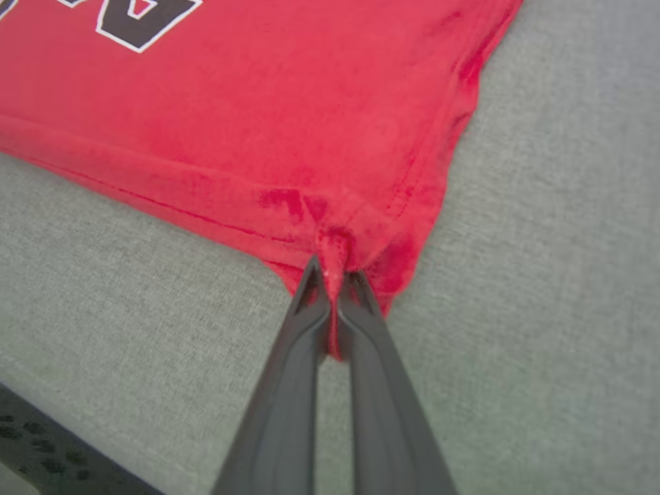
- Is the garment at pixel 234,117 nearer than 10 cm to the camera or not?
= No
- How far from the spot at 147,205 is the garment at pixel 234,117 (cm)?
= 6
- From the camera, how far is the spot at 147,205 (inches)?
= 6
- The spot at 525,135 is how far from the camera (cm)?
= 15
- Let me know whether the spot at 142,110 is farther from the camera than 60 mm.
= Yes
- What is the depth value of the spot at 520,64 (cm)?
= 16
